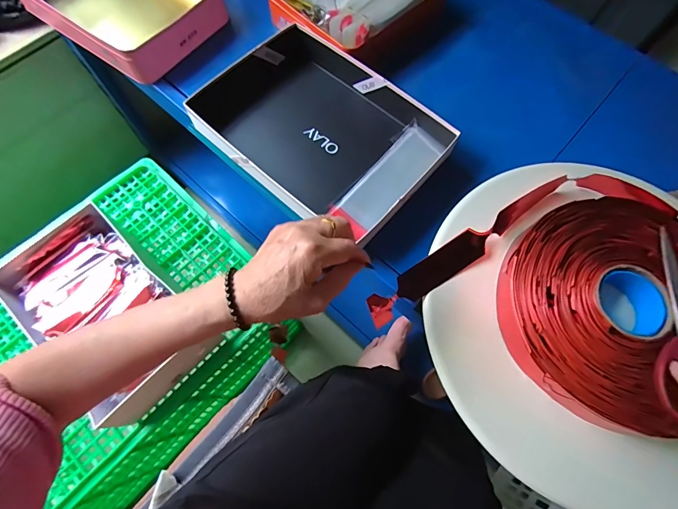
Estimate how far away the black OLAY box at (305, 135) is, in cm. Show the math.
Endpoints: (238, 59), (408, 199)
Actual size: about 31.0 cm
Size in pixels = sqrt((408 - 238)^2 + (199 - 59)^2) = 220 px
Focal length: about 360 px
Distance = focal length * actual size / size in pixels = 360 * 31.0 / 220 = 50.7 cm
